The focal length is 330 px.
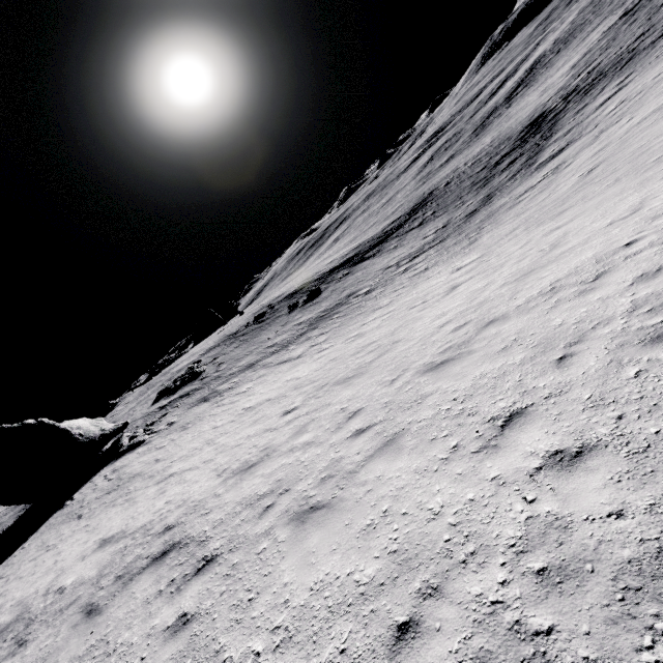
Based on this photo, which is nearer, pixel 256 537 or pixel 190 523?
pixel 256 537

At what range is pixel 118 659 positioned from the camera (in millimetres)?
5156

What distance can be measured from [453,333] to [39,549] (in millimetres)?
18237

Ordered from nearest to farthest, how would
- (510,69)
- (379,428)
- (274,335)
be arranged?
(379,428) < (274,335) < (510,69)

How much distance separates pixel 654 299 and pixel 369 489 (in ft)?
16.9

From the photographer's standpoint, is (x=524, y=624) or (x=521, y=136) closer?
(x=524, y=624)

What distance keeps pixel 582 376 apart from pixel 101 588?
10.8 m

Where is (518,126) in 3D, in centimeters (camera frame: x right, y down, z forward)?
(2034, -2226, 3606)

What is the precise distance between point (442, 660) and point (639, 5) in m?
58.4

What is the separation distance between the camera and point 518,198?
2138 cm

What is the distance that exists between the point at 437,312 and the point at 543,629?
10.4 metres

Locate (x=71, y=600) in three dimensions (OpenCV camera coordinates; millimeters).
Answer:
(-6324, 6551, 8078)

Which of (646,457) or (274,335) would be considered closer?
(646,457)

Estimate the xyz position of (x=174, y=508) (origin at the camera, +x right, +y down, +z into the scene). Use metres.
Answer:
(-4.56, 5.13, 9.62)

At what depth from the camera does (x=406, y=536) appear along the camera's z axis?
12.8ft

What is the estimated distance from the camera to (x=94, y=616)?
682cm

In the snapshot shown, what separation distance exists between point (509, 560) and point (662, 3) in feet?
162

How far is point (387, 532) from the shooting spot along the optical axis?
412 cm

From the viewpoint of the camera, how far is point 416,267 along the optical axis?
24.3 metres

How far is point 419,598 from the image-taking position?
318cm

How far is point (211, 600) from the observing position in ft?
16.6

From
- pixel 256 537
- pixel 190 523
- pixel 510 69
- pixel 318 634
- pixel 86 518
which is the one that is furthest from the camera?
pixel 510 69

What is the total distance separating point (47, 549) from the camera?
13047 millimetres
